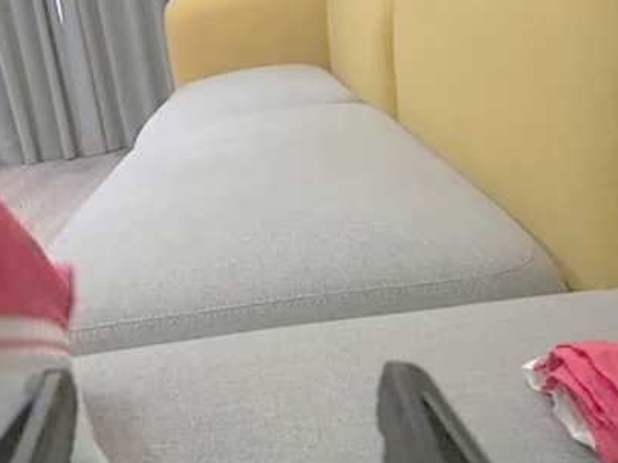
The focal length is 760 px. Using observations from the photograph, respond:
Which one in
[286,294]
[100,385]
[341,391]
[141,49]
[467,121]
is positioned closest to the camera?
[341,391]

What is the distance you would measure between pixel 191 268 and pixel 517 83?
16.22 inches

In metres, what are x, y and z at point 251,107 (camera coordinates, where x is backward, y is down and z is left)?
(-1.745, -0.276, 0.133)

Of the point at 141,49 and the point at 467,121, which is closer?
the point at 467,121

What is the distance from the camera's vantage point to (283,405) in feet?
1.26

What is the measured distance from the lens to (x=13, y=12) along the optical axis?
360.4 centimetres

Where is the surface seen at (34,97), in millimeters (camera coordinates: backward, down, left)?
(-3705, -668, 1361)

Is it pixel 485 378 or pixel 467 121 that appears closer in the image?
pixel 485 378

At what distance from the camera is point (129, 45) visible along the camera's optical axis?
12.099 feet

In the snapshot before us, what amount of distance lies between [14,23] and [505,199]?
10.837 ft

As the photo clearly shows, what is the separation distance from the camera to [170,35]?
9.528 ft

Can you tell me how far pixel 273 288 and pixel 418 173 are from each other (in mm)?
340

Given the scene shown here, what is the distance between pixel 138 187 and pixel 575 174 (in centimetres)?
57.9

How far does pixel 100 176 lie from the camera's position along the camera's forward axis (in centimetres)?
323.2

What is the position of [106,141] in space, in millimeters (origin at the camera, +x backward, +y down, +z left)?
(-3784, -454, 1022)

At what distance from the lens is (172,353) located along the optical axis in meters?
0.48

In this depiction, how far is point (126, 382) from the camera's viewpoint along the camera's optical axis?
17.04 inches

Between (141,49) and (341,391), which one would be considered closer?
(341,391)

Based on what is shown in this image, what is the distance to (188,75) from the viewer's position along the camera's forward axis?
9.480 feet

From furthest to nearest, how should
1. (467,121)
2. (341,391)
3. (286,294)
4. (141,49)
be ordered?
1. (141,49)
2. (467,121)
3. (286,294)
4. (341,391)

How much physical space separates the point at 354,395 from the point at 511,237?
39.1cm

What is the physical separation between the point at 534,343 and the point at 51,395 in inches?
15.06

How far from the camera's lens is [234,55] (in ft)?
9.38
